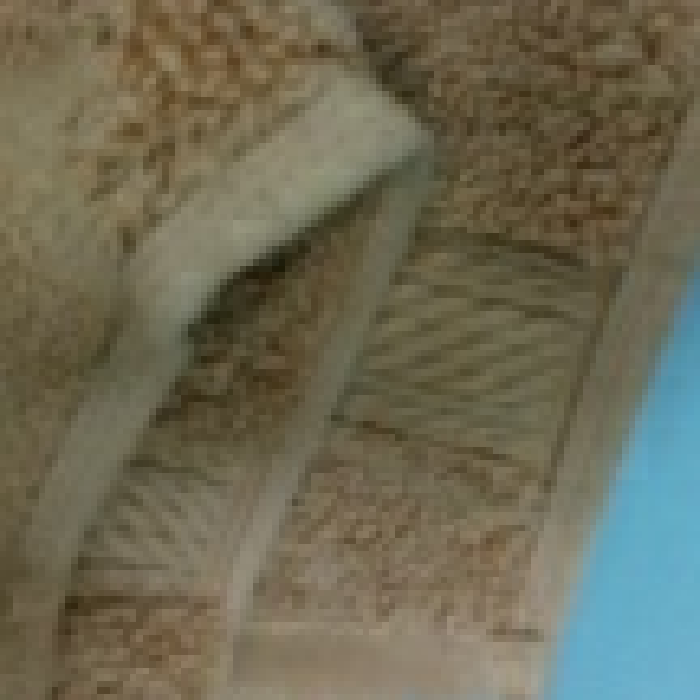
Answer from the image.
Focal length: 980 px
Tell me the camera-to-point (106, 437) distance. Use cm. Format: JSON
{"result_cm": 11.9}
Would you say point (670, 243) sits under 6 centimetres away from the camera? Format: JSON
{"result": false}
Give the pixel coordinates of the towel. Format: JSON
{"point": [217, 171]}
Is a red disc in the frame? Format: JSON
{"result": false}
